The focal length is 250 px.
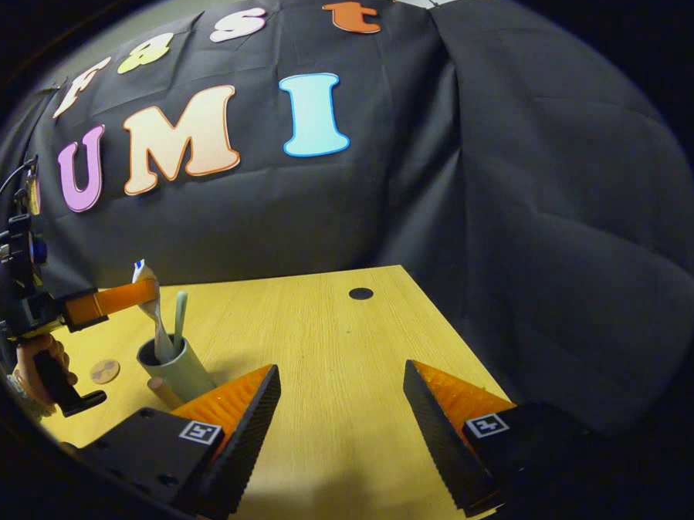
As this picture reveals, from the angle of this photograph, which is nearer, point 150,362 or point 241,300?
point 150,362

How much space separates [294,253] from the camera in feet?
2.190

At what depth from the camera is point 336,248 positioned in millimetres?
683

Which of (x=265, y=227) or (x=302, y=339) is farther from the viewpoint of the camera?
(x=265, y=227)

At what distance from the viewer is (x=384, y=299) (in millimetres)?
524

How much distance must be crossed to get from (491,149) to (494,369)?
2.413 feet

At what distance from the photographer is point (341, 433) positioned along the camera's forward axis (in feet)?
0.720

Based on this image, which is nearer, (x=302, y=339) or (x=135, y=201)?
(x=302, y=339)

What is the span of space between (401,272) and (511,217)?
34.2cm

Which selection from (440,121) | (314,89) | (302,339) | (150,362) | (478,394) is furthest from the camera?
(440,121)

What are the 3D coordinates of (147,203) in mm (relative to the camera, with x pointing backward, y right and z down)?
(-524, -568, -188)

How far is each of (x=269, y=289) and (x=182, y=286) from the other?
0.308 metres

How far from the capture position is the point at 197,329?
0.428 meters

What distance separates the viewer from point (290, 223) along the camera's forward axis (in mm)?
632

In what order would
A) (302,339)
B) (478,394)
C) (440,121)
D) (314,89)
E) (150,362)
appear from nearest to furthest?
(478,394)
(150,362)
(302,339)
(314,89)
(440,121)

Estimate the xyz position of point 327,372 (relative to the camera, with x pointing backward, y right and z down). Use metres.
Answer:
(-0.327, -0.027, 0.185)

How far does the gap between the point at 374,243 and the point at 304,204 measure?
9.04 inches

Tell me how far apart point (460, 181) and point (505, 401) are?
0.712 m

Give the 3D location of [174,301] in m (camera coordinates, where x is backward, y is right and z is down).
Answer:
(-0.544, -0.462, 0.125)

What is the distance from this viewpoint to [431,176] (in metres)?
0.643

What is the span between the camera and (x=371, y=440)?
0.677 ft

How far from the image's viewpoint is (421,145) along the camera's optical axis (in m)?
0.602

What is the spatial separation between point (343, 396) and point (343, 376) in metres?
0.040
